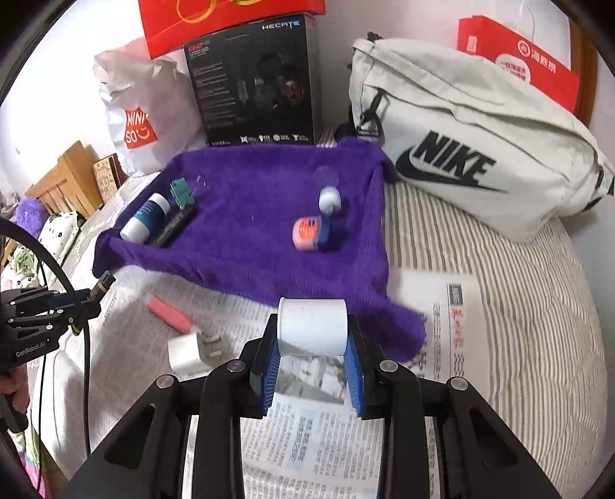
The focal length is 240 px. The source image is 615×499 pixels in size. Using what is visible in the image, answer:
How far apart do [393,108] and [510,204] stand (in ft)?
0.570

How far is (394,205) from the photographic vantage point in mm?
267

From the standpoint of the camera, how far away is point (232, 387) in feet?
0.209

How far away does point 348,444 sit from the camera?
12.4 centimetres

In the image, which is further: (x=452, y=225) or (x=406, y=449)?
(x=452, y=225)

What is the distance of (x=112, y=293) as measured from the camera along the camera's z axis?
0.216 metres

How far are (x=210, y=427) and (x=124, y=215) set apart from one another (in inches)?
13.15

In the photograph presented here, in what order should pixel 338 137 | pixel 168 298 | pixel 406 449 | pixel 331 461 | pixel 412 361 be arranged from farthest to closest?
pixel 338 137 > pixel 168 298 > pixel 412 361 > pixel 331 461 > pixel 406 449

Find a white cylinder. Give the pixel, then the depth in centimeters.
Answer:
[313, 326], 10.7 centimeters

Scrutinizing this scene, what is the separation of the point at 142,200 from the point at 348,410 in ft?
1.208

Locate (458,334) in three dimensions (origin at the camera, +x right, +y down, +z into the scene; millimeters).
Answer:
(121, 61, 162)

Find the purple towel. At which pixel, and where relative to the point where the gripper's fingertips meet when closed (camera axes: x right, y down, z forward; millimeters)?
[250, 214], offset (-74, -91, 137)

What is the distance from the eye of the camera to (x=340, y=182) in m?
0.288

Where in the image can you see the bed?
(519, 308)

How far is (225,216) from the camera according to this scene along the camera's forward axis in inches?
10.57

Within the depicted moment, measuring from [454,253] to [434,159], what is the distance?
108 mm

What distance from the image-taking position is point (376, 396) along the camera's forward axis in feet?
0.212

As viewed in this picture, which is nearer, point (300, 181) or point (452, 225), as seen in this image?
point (452, 225)

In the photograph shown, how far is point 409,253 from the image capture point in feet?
0.732

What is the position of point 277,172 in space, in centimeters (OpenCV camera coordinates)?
(-4.9, -12.3, 31.2)
